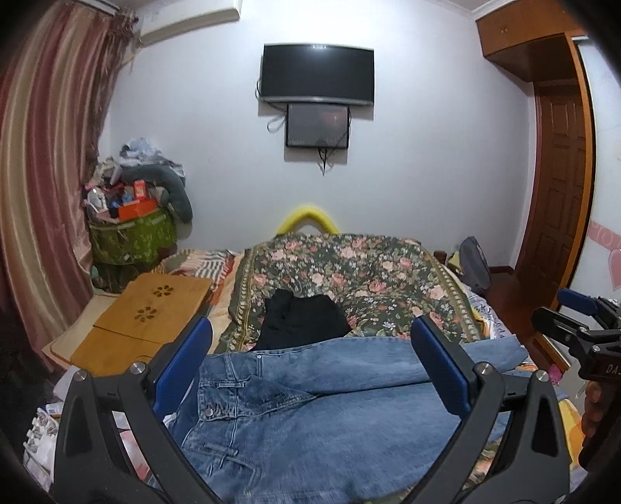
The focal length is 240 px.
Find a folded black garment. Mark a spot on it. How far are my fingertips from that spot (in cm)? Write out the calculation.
Where the fingertips would meet: at (311, 311), depth ~ 13.1 cm
Folded black garment: at (303, 322), depth ~ 60.9 cm
Forward = object depth - fingertip depth = 60.9 - 13.1 = 47.8 cm
Right of the fingertips ~ -2.3 cm
Down from the fingertips ~ 15.6 cm
Distance = sqrt(forward**2 + right**2 + down**2) = sqrt(47.8**2 + (-2.3)**2 + 15.6**2) = 50.3 cm
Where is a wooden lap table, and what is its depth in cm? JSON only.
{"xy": [148, 314], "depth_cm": 58.6}
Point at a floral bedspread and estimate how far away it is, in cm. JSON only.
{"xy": [349, 275], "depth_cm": 81.4}
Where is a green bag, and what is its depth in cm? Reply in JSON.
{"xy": [132, 233], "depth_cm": 115.1}
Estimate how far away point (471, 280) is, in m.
1.548
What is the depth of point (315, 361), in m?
0.409
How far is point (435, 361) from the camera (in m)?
0.086
